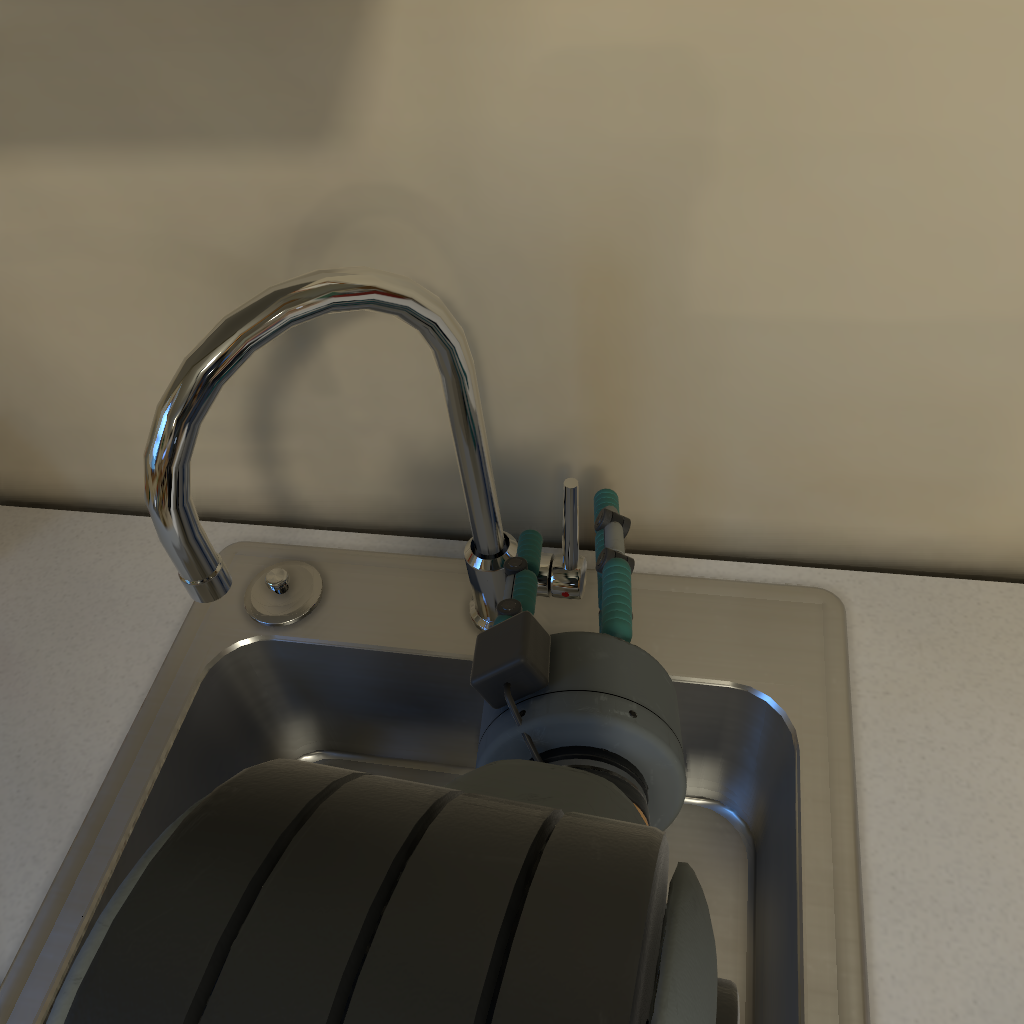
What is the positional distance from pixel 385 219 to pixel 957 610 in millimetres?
515

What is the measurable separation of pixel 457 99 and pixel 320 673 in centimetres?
47.2

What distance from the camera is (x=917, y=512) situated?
2.335 feet

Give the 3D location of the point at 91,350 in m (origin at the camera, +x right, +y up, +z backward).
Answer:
(-0.339, 0.130, -0.747)

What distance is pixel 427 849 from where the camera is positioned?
0.128 m

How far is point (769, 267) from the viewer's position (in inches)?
22.78

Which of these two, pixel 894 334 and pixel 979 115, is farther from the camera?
pixel 894 334

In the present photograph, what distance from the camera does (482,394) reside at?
0.704m

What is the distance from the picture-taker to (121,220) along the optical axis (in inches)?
25.36

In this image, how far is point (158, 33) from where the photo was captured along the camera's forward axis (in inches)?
21.20

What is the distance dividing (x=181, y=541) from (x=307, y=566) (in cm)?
31.2

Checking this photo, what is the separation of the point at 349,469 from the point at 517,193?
1.021ft

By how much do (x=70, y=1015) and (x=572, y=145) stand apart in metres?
0.519

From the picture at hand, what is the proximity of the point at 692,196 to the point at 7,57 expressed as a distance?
426 millimetres

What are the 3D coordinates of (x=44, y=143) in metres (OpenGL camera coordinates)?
(-0.307, 0.242, -0.609)

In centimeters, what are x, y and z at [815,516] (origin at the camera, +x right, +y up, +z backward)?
(24.1, -0.4, -73.5)

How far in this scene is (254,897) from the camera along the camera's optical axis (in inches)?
4.82

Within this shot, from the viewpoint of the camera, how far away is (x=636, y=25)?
487 millimetres

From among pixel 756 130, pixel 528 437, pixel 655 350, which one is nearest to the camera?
pixel 756 130

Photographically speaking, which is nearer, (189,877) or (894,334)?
(189,877)

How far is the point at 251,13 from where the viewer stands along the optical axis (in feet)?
1.706

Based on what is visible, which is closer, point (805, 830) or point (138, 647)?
point (805, 830)

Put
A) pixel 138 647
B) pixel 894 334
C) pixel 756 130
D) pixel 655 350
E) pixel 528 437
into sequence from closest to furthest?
pixel 756 130 < pixel 894 334 < pixel 655 350 < pixel 528 437 < pixel 138 647
